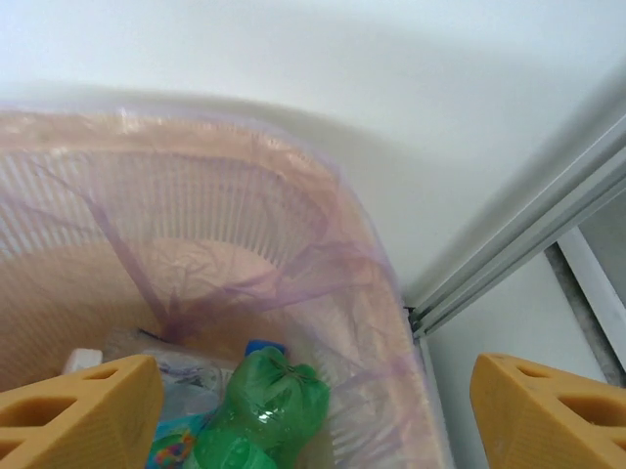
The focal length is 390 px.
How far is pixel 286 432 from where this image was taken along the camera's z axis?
0.222 m

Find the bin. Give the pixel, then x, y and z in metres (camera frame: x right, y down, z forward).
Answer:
(324, 226), at (0.006, -0.004, 0.222)

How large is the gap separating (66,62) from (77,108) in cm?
10.1

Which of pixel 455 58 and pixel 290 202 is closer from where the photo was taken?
pixel 290 202

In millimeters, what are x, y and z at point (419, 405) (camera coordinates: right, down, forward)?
(43, 70, 157)

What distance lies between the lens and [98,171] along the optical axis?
214 millimetres

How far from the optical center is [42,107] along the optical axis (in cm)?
18.8

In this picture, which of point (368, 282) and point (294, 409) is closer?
point (368, 282)

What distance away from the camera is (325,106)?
0.304 meters

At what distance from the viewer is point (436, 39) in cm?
26.8

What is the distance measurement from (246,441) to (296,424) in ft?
0.097

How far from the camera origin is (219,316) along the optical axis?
1.149ft

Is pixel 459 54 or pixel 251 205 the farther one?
pixel 459 54

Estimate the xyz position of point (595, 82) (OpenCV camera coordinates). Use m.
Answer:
(0.227, -0.122, 0.308)

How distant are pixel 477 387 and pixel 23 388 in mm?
97

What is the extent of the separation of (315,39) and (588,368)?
42.4 cm

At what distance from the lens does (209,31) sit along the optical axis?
0.828 ft

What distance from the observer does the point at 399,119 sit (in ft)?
1.049

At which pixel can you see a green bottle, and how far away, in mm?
[264, 410], 217 mm
